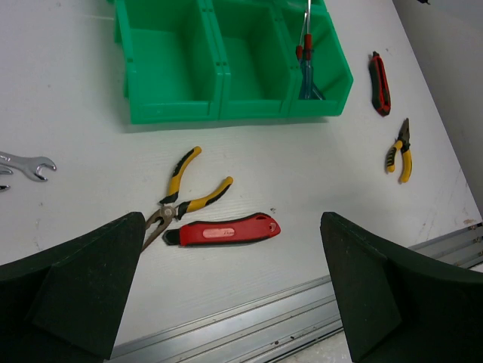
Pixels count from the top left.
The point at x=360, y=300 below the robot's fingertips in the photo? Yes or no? Yes.
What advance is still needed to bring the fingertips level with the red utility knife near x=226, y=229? Looks like 11.9 centimetres.
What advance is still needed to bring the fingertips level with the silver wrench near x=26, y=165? Looks like 14.4 centimetres.
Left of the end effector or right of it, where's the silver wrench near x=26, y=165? Looks like left.
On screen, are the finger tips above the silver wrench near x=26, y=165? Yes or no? No.
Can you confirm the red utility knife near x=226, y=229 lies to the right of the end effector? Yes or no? no
